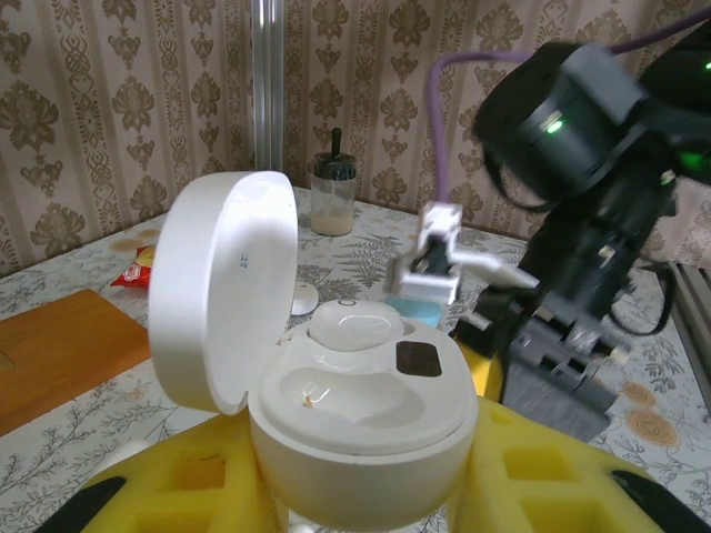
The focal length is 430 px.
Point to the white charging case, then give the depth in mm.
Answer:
(366, 444), 58 mm

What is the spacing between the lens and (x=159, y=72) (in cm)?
61.0

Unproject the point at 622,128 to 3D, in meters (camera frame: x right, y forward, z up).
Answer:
(0.137, 0.223, 0.072)

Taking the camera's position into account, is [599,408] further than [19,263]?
No

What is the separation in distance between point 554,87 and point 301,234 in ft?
1.536

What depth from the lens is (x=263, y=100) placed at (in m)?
0.813

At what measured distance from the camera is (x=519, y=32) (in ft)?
2.052

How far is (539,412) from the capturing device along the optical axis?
0.204 metres

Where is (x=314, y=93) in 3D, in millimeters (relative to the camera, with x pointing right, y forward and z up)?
(-82, 796, 320)

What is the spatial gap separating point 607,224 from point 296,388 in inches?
8.87

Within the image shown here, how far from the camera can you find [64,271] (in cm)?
49.5

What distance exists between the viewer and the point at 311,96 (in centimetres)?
80.0

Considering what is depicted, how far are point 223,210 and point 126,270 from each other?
515 mm

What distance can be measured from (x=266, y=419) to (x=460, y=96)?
2.352ft

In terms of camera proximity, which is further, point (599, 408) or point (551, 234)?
point (551, 234)

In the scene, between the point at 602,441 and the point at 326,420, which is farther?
the point at 602,441

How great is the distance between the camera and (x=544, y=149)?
217 millimetres

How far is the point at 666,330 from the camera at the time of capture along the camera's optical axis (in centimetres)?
49.5
